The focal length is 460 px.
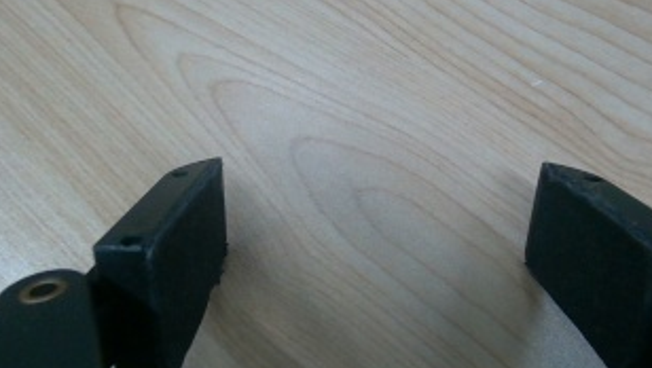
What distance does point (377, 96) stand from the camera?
0.13 meters

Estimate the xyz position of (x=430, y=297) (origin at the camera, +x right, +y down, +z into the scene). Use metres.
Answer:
(0.024, 0.026, 0.105)

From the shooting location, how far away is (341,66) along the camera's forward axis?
135 millimetres

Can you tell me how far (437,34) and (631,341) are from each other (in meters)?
0.10

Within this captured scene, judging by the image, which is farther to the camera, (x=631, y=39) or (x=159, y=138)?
(x=631, y=39)

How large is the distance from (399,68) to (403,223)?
1.94 inches

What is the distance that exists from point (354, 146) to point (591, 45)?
0.281ft

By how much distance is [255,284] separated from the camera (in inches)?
4.14

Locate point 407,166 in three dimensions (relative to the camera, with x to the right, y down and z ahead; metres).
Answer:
(0.021, -0.005, 0.120)

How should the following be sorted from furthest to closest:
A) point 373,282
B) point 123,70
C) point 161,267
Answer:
point 123,70 > point 373,282 > point 161,267

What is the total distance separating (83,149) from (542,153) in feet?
0.40

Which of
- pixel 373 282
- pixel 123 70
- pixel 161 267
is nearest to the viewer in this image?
pixel 161 267

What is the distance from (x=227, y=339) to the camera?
99 millimetres

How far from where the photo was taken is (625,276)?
0.223 feet

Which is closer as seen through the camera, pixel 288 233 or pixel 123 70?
pixel 288 233

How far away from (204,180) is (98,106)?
0.06 m

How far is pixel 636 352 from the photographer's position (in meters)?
0.07

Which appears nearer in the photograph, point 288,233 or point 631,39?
point 288,233

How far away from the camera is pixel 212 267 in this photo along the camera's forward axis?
9.4 centimetres

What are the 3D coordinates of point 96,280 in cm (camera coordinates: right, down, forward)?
(-3.2, 1.4, 6.5)

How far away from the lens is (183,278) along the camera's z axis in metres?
0.07

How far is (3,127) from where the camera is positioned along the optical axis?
12.2 centimetres

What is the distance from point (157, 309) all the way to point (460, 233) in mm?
73
